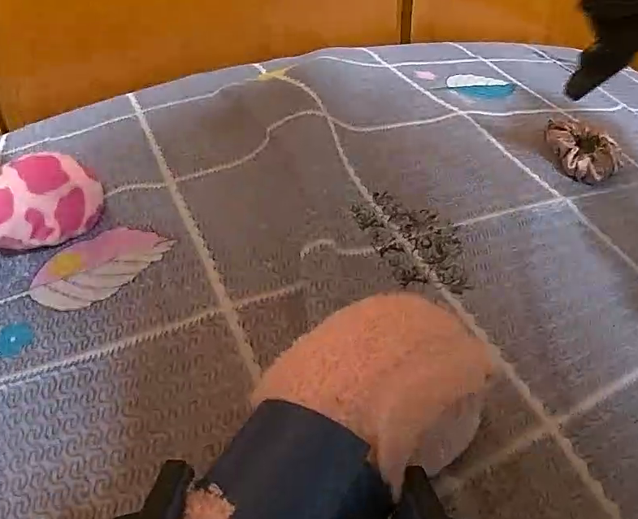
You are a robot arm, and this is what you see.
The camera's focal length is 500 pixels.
- depth check: the grey checked bedcover @ column 582, row 298 vs point column 501, row 67, which is farther
Answer in a sentence.
- As for the grey checked bedcover @ column 582, row 298 and point column 501, row 67, the farther away is point column 501, row 67.
- Is point column 490, row 340 nearer to the point the photo was taken from than the fuzzy pink plush roll @ column 362, row 379?
- No
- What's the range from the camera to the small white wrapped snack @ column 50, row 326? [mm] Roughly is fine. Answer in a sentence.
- I don't see any small white wrapped snack in this image.
